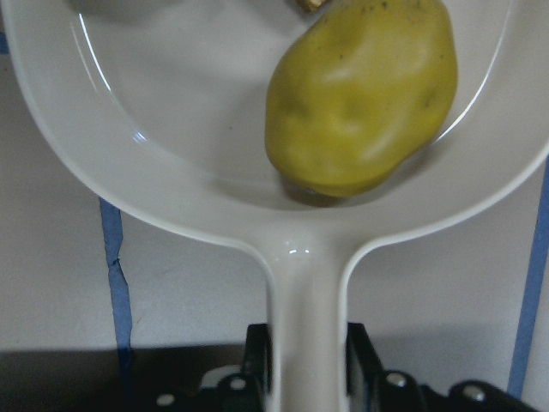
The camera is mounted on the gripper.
1. depth of the spot at (491, 318)
Give it in metres.
0.238 m.
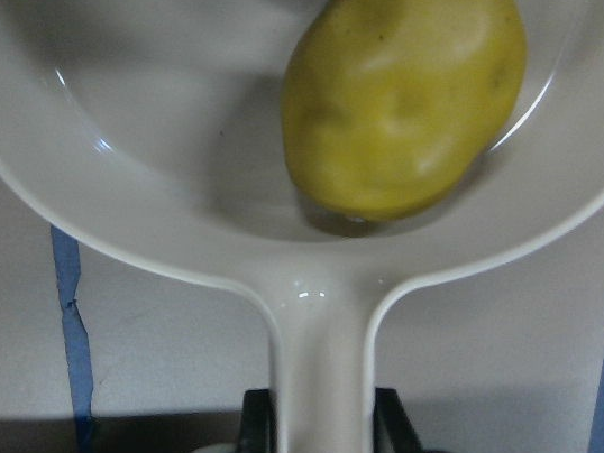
2. depth of the spot at (118, 136)
Give it in metres.
0.185 m.
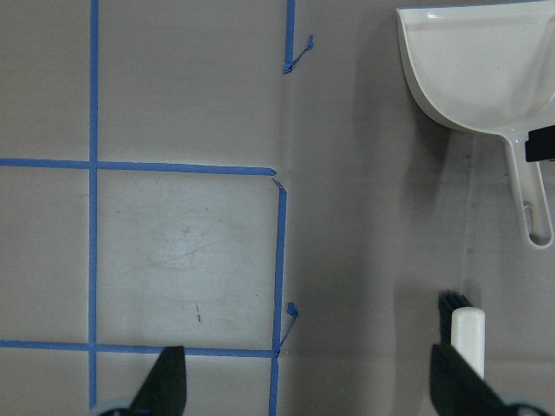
3. depth of the spot at (338, 55)
Give it in metres.
0.497 m.
